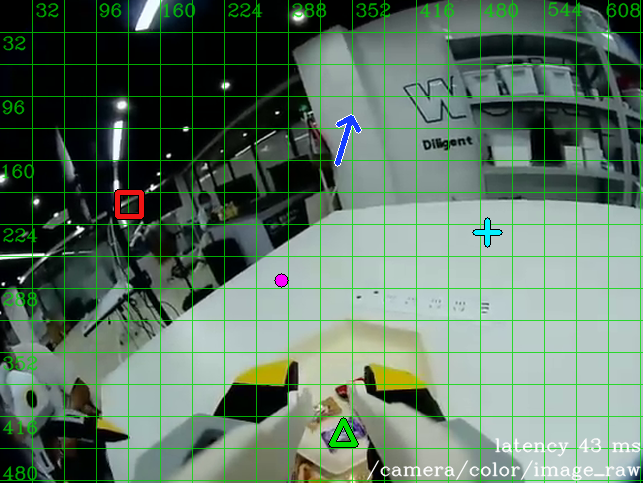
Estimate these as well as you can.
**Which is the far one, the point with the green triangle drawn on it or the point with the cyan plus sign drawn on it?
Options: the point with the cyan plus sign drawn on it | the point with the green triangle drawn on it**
the point with the cyan plus sign drawn on it

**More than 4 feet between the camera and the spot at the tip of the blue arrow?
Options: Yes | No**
Yes

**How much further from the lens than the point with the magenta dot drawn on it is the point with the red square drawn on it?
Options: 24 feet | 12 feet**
12 feet

